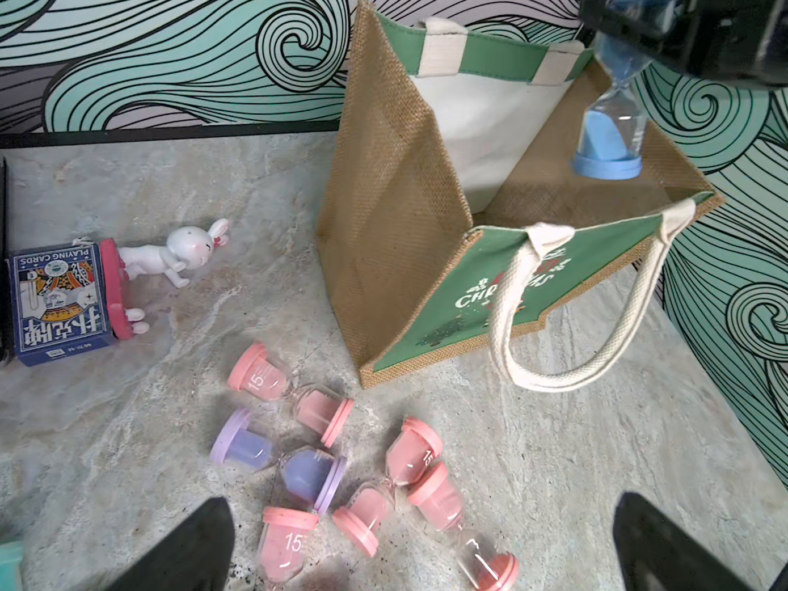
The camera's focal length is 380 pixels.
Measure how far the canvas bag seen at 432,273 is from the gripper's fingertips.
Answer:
Roughly 6.2 inches
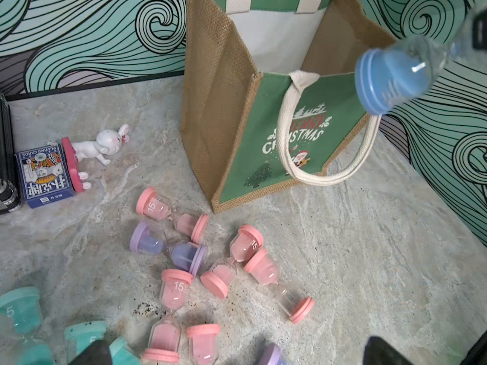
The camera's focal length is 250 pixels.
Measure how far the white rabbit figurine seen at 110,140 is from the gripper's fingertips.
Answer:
Roughly 15.9 inches
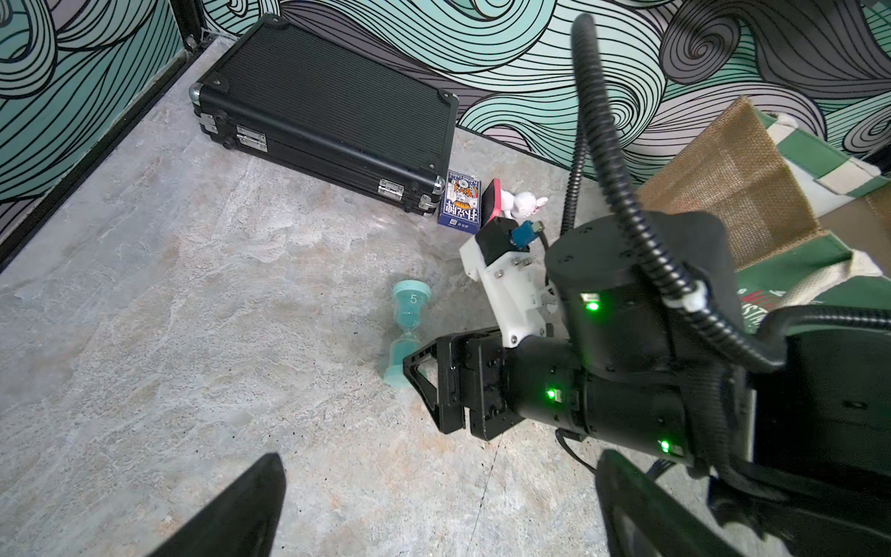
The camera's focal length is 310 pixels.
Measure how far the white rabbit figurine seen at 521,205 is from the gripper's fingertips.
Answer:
Roughly 16.5 inches
